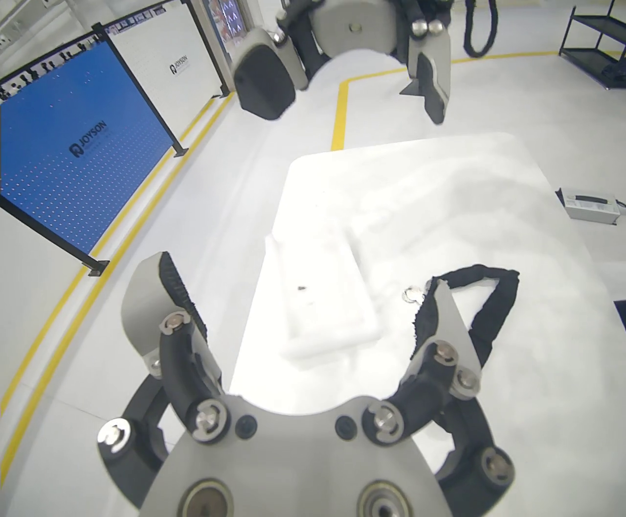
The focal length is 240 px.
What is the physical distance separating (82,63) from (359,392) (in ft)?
8.748

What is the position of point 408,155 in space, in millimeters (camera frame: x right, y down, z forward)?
(284, -278, 599)

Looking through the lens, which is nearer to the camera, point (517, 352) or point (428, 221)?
point (517, 352)

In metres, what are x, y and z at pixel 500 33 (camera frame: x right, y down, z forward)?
(2.314, -2.641, 2.356)

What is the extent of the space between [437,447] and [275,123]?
2.683 meters

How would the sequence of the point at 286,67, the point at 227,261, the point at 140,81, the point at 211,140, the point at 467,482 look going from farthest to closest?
the point at 211,140
the point at 140,81
the point at 227,261
the point at 286,67
the point at 467,482

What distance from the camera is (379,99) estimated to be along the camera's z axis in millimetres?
2108

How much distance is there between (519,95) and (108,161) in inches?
130.54

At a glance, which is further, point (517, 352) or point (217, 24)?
point (217, 24)

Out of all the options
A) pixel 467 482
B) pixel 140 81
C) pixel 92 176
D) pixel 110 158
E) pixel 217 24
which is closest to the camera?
pixel 467 482

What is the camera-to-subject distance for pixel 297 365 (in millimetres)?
379

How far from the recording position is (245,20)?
3.538 meters

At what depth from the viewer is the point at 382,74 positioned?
2.397m

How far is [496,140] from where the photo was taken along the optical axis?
1.809 feet

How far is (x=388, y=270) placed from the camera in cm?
43.5

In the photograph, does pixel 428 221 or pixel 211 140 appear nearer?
pixel 428 221

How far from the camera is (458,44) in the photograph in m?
2.393

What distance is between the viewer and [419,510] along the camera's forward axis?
1.74 inches

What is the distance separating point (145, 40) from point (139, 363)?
2.845 meters

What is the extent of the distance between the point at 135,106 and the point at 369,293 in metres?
2.677

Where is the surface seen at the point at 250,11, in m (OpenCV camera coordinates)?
(-0.800, -4.061, 3.514)

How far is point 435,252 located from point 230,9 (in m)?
5.032

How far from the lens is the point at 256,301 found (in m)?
0.462
